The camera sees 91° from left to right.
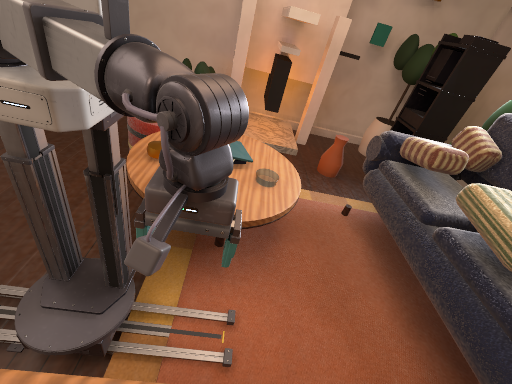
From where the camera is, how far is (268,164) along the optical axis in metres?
1.938

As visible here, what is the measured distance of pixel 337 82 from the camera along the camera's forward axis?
12.688 ft

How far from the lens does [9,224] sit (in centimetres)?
159.3

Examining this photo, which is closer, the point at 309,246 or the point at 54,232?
the point at 54,232

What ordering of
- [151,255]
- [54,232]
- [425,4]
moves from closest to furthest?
1. [151,255]
2. [54,232]
3. [425,4]

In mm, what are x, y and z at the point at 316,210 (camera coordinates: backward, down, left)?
(-2437, 179, -586)

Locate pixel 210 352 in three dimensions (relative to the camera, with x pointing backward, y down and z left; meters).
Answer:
(-1.239, 0.790, 0.224)

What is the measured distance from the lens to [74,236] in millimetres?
1125

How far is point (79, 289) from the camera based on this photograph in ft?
3.696

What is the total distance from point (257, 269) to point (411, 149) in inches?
57.14

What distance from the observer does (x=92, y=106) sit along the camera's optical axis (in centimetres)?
54.2

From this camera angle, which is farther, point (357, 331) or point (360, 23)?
point (360, 23)

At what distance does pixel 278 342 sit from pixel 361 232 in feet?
4.443

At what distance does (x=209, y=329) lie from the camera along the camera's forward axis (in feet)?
4.381

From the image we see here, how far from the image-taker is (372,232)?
235.9 centimetres

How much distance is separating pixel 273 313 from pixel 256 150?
48.15 inches

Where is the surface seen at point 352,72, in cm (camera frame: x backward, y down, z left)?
(-378.4, -179.7, -145.1)

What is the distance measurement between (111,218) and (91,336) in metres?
0.506

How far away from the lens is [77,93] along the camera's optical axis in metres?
0.497

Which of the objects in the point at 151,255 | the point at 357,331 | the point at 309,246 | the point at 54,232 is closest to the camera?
the point at 151,255

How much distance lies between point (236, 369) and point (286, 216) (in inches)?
50.16

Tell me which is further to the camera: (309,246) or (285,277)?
(309,246)

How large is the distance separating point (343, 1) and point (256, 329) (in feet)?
11.999
